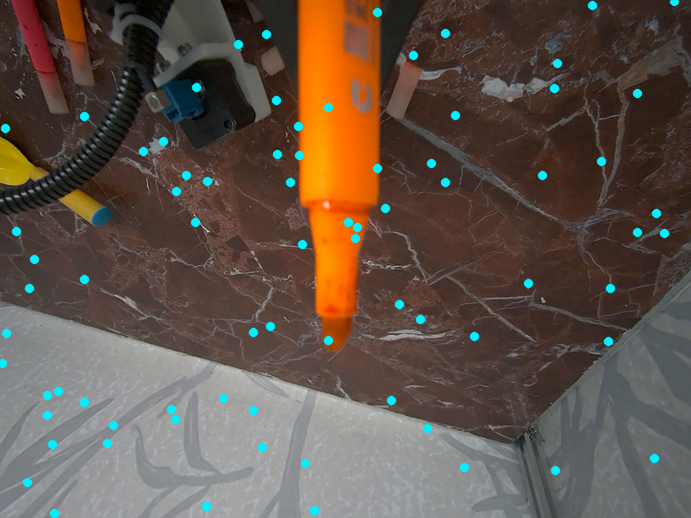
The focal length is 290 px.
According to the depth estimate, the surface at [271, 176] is 30.7 centimeters from the camera.
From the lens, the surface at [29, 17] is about 25.6 centimeters away.
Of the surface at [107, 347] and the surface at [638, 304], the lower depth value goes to the surface at [638, 304].
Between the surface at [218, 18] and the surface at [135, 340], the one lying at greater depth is the surface at [135, 340].
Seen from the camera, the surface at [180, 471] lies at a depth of 44.2 centimeters.
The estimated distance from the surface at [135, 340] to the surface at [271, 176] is 49.4 centimeters.
